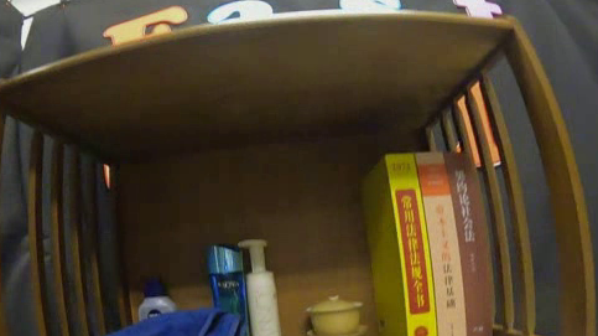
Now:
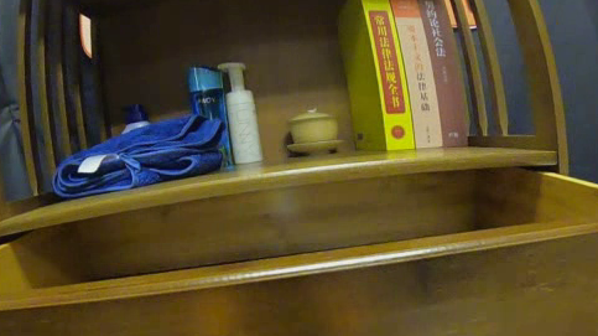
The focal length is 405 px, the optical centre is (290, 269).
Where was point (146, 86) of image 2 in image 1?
[166, 249]
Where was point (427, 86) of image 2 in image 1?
[454, 279]
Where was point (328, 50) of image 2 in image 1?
[352, 220]
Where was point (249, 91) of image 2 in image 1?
[270, 272]
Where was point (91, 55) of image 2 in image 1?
[109, 209]
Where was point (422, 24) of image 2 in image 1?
[451, 202]
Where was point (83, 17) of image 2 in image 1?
[101, 166]
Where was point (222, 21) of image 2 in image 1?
[245, 186]
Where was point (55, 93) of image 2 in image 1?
[72, 260]
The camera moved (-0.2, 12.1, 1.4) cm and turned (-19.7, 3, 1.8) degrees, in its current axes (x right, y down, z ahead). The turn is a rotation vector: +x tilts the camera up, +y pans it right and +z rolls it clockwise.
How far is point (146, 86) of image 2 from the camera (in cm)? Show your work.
In image 1: (166, 249)
Lens distortion: too large to triangulate
Estimated depth ~ 67.0 cm
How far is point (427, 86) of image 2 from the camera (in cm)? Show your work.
In image 1: (454, 279)
Lens distortion: too large to triangulate
Estimated depth ~ 51.1 cm
